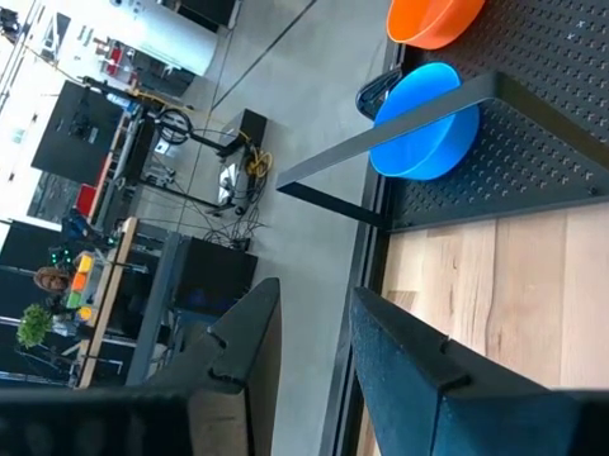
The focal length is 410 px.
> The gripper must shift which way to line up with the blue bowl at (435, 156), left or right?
Right
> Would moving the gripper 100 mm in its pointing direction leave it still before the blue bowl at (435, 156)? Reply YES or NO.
YES
